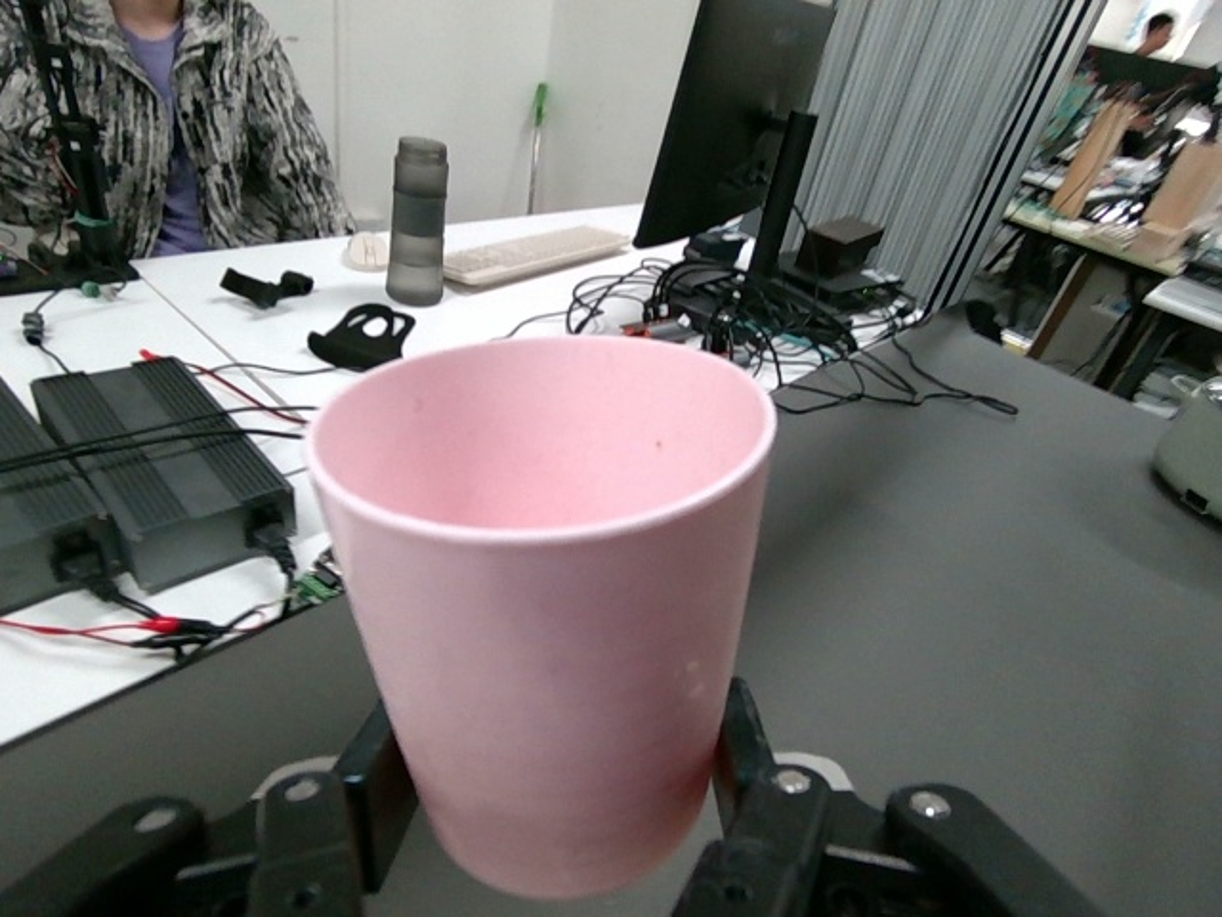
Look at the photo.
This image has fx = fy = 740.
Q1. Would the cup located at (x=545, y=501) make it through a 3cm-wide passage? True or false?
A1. false

